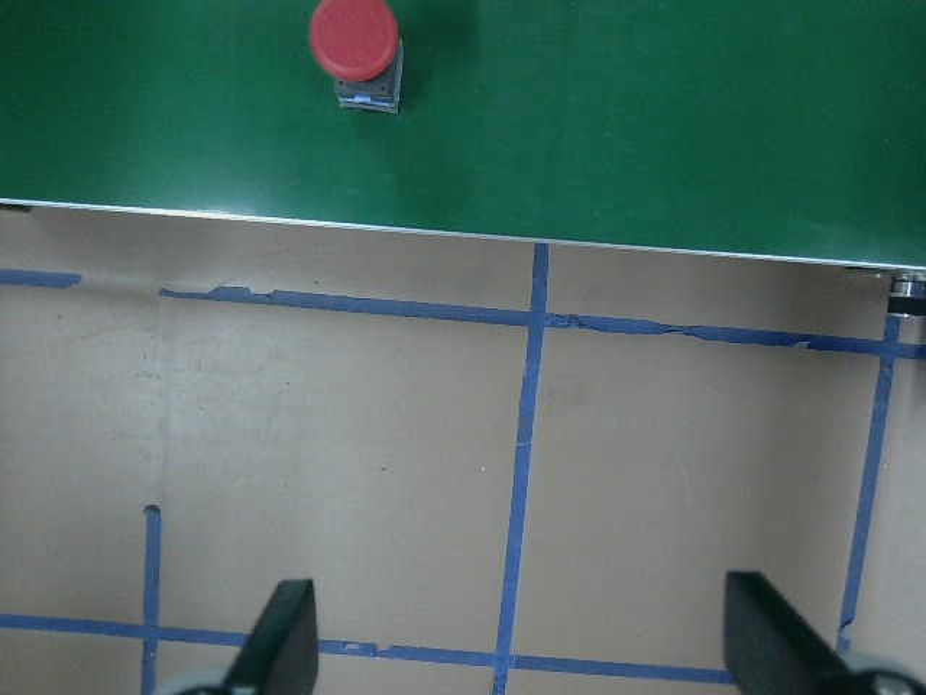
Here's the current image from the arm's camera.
* **gripper translation to the red button:** 6 cm to the left, 18 cm up and 16 cm forward
